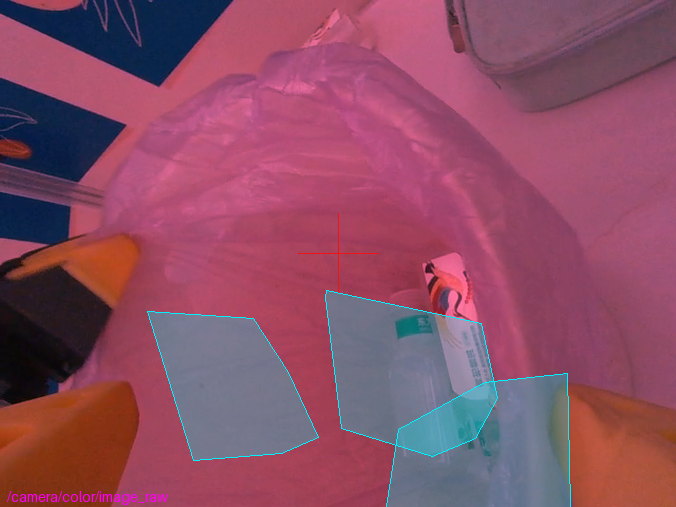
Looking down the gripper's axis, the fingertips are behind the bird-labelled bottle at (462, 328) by 205 mm.
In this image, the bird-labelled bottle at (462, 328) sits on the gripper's right.
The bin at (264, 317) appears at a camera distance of 332 mm.
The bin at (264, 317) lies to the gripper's left.
